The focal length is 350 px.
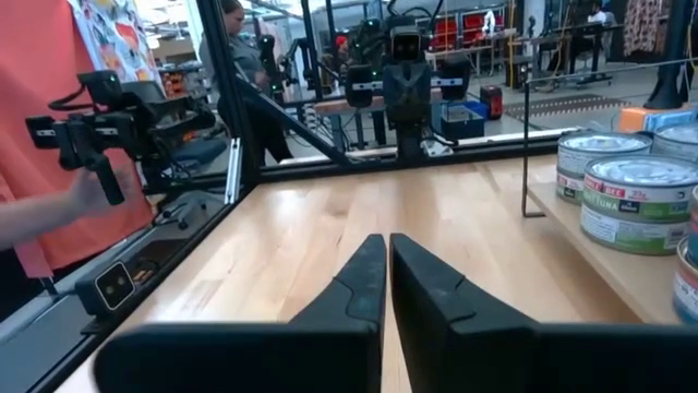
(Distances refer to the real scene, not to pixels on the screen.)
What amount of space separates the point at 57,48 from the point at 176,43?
2.539 meters

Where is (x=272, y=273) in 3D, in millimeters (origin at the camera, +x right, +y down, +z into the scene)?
(-97, 94, 439)

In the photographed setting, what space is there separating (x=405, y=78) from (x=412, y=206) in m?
0.198

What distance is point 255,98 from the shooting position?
2.478 feet

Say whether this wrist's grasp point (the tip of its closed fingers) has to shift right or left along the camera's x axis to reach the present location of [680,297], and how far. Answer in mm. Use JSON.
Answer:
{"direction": "right", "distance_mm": 205}

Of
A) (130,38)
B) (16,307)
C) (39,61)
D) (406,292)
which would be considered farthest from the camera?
(130,38)

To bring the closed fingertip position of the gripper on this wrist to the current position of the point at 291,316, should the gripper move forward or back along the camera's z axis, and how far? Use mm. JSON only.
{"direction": "forward", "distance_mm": 255}

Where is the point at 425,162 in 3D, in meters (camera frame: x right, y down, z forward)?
(0.153, -0.072, 0.728)

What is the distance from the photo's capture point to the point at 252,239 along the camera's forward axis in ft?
1.738

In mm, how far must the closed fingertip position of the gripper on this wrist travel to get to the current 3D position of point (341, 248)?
365

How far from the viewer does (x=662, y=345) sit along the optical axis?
0.115 ft

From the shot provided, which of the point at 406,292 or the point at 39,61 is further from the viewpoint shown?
the point at 39,61

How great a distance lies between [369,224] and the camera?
52.2 cm

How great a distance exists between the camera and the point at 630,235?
1.018 feet

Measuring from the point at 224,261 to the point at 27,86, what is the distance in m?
0.414

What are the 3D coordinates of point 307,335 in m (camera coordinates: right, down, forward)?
(-0.004, 0.014, 0.035)

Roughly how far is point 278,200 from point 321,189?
3.31 inches

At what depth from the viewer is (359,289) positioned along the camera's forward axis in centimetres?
7.1

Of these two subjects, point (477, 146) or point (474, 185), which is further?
point (477, 146)

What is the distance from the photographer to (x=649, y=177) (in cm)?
30.7

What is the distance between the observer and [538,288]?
35.0 centimetres

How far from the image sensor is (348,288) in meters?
0.071

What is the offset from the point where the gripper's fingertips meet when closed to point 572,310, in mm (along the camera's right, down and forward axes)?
(188, 83, 208)

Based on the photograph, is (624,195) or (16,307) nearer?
(624,195)

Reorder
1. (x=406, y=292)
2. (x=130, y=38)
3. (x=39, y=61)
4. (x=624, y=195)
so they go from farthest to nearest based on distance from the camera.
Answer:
(x=130, y=38) → (x=39, y=61) → (x=624, y=195) → (x=406, y=292)

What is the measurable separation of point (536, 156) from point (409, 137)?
9.69 inches

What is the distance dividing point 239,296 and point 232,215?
0.251 m
